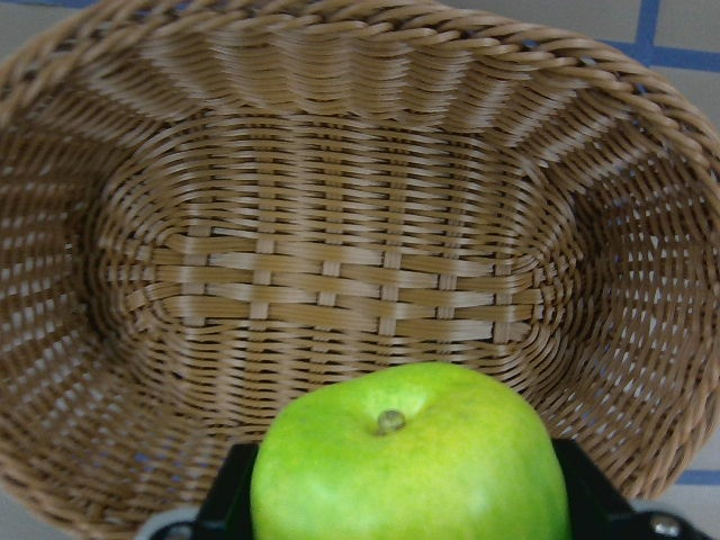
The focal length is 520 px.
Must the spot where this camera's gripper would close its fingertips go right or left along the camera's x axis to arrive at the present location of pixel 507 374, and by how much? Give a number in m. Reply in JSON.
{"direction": "right", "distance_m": 0.070}

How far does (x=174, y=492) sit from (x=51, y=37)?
198 mm

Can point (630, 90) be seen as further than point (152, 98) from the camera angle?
No

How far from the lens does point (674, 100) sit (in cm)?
21.1

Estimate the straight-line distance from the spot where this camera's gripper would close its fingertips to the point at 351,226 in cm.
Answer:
13.6

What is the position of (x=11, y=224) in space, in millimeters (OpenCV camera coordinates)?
(-151, -20, 224)

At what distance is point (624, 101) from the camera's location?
0.211 meters

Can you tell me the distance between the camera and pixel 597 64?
0.680 feet

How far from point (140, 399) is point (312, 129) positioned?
165 mm

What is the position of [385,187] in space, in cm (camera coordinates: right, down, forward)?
(1.2, -4.2, 26.8)

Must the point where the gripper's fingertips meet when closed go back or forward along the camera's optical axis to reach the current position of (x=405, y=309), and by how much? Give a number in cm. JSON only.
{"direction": "forward", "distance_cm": 11.9}

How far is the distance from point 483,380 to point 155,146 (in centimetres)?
19.5

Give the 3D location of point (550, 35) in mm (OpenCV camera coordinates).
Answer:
(73, -91, 203)

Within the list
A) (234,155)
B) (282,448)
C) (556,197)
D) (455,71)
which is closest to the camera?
(282,448)

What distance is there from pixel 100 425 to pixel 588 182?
27.1cm

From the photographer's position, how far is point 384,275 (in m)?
0.275

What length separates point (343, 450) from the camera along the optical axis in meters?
0.130

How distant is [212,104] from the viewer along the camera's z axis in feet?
0.818

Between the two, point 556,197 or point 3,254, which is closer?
point 3,254

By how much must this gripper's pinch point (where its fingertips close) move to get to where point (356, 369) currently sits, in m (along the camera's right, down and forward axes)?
(-0.015, -0.004, 0.124)

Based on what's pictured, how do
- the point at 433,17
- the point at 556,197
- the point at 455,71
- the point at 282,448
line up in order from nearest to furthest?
the point at 282,448 → the point at 433,17 → the point at 455,71 → the point at 556,197

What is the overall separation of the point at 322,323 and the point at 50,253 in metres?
0.136

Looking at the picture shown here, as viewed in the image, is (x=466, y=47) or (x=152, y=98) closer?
(x=466, y=47)

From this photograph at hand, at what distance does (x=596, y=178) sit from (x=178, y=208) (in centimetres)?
21.1

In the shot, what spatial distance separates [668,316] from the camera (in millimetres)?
257

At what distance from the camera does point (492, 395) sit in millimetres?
147

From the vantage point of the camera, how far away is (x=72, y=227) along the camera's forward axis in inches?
10.14
